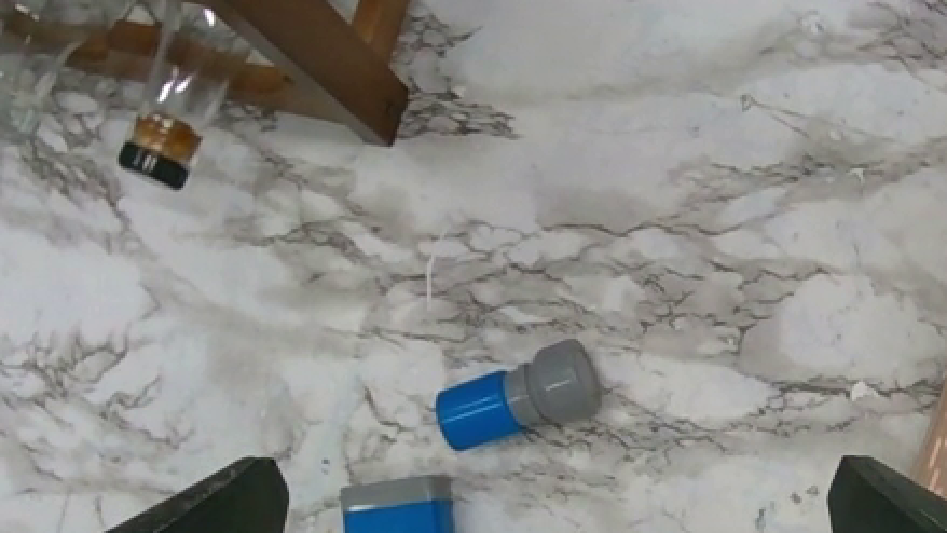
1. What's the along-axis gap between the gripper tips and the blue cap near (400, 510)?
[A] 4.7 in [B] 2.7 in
A
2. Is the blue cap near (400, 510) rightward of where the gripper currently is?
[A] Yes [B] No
B
